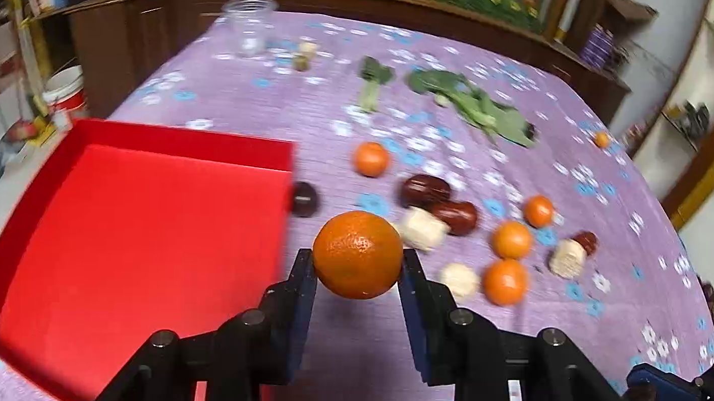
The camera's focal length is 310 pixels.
How wide must the gripper open to fit around the tangerine at (357, 250)? Answer in a sentence.
A gripper closing on the tangerine at (357, 250) needs an opening of about 1.3 inches.
Which one is less deep in the scene, the red tray at (141, 229) or the tangerine at (357, 250)? Answer in a sentence.
Between the red tray at (141, 229) and the tangerine at (357, 250), the one closer to the camera is the tangerine.
